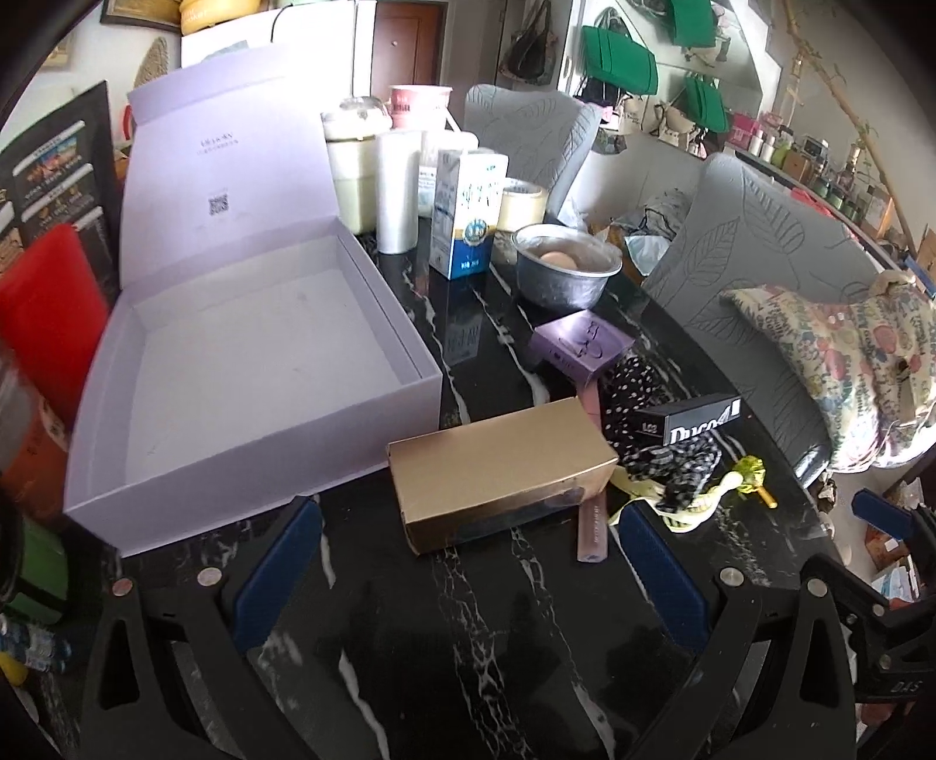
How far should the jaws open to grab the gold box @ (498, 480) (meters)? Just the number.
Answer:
0.052
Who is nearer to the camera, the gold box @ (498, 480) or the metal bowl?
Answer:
gold box
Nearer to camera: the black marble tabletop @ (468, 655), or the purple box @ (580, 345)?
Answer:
black marble tabletop
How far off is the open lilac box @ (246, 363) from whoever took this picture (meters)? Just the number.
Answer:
0.230
